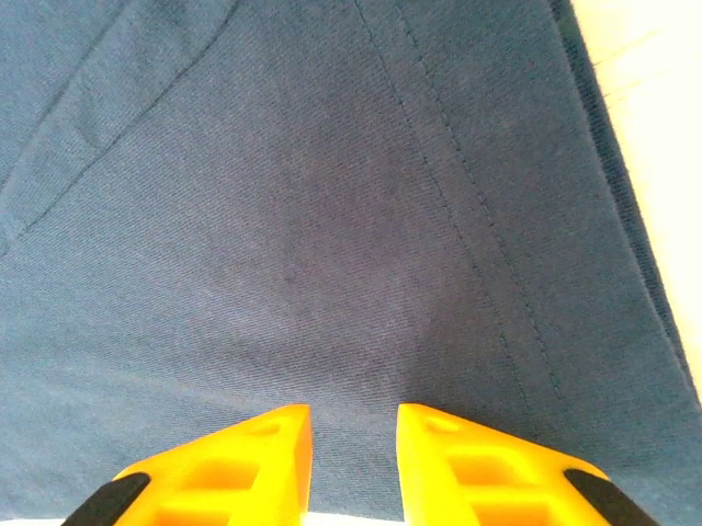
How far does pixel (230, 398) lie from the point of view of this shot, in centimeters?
14.3 cm.
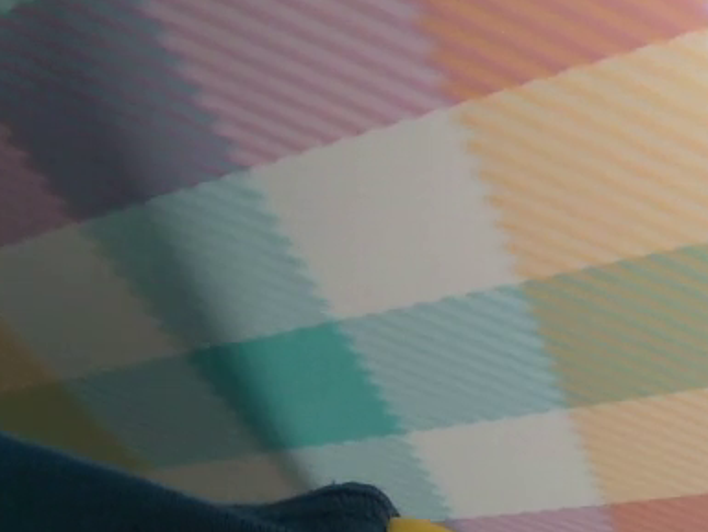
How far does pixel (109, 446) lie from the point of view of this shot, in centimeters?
43.9 cm.
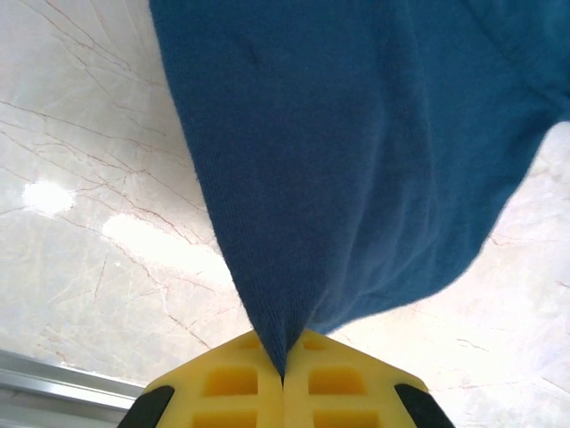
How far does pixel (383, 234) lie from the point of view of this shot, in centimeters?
15.6 cm.
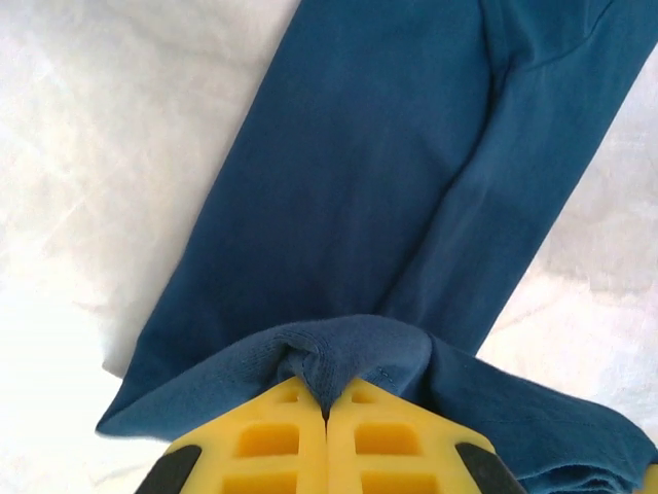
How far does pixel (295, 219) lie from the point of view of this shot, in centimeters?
18.6 cm.
